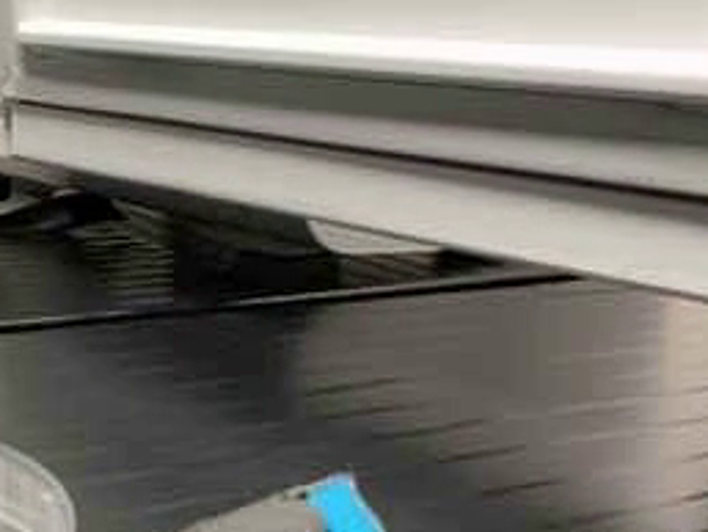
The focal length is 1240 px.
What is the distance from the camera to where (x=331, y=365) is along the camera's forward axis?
1.189 ft

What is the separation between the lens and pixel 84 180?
0.504m

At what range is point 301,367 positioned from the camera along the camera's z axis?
1.171 feet

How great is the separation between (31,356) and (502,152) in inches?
5.55

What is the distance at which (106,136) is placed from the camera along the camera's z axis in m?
0.441

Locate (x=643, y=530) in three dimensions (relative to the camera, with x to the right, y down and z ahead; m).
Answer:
(0.057, 0.053, 0.257)

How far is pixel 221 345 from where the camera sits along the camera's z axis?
374 millimetres

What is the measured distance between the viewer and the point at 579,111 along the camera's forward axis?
293mm

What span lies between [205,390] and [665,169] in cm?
12.7

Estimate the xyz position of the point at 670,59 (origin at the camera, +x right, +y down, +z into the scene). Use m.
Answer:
(0.065, -0.042, 0.276)

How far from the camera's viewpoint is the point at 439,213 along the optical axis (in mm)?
331

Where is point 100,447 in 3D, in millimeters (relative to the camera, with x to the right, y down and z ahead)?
(-58, 42, 279)

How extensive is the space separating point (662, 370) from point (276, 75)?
141 millimetres

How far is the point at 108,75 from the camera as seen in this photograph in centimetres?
43.0

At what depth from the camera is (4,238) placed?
523mm

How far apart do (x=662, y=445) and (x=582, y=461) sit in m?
0.028
